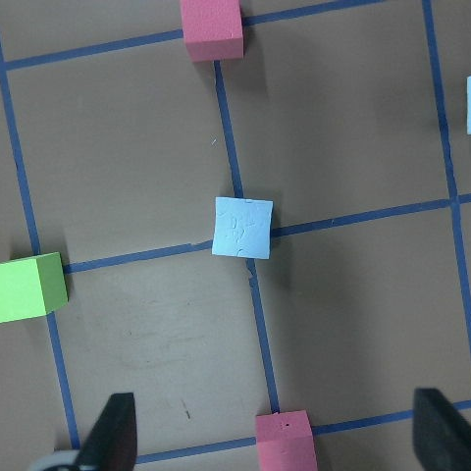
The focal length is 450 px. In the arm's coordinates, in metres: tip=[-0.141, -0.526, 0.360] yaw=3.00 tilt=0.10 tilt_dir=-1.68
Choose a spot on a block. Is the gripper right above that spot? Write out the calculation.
Block: at (25, 288)
Going straight down, the gripper lands at: (251, 281)
Error right in the image ≈ -0.235 m
Error up in the image ≈ 0.004 m
Image right, in the arm's axes = (cos(yaw), sin(yaw)) = (cos(3.00), sin(3.00)) = (-0.990, 0.141)
Image up, in the arm's axes = (-sin(yaw), cos(yaw)) = (-0.141, -0.990)
Move = error right × image right + error up × image up = -0.235 × (-0.990, 0.141) + 0.004 × (-0.141, -0.990) = (0.232, -0.037) m
New position = tip + move = (-0.141, -0.526) + (0.232, -0.037) = (0.091, -0.563) m
Distance to move = √(0.232² + (-0.037)²) = 0.235 m
Lined up (within 0.02 m)? 0.235 ≥ 0.02, so no
